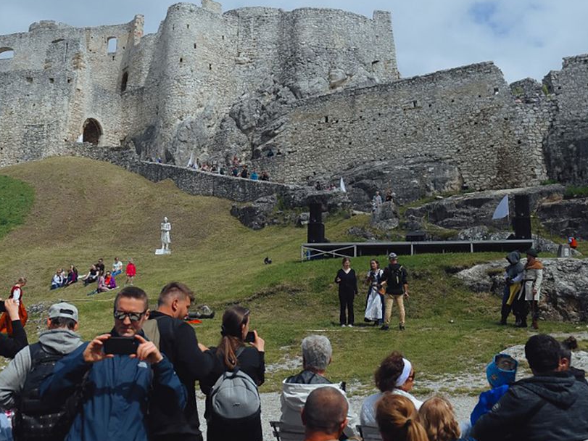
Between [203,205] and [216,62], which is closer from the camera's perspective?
[203,205]

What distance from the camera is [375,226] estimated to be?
76.5 feet

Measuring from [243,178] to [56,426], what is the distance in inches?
1178

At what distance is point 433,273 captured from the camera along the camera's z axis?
50.3 feet

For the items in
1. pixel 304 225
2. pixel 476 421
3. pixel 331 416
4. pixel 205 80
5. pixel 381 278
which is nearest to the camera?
pixel 331 416

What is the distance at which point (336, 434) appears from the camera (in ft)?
11.3

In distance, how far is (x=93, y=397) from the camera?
3.80 metres

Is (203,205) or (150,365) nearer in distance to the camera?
(150,365)

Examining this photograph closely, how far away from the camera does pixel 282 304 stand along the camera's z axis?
15.5 meters

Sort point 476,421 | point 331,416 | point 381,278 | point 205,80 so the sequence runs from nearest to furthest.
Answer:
point 331,416, point 476,421, point 381,278, point 205,80

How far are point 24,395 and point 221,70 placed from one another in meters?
42.4

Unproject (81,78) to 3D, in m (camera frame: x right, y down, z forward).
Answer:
(-13.96, -9.32, 45.84)

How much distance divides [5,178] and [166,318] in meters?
34.2

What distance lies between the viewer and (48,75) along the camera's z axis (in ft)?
144

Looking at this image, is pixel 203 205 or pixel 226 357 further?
pixel 203 205

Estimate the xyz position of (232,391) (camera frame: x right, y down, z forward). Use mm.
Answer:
(-404, 1122, 4546)

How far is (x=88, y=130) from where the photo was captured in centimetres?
4771

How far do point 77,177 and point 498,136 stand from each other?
20.8m

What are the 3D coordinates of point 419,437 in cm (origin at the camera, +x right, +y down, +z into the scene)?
(65, 111, 354)

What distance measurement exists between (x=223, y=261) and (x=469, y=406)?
15.5 meters

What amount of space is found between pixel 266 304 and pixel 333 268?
2099mm

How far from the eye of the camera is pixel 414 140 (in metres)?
32.5

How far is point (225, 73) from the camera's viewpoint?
45.1m
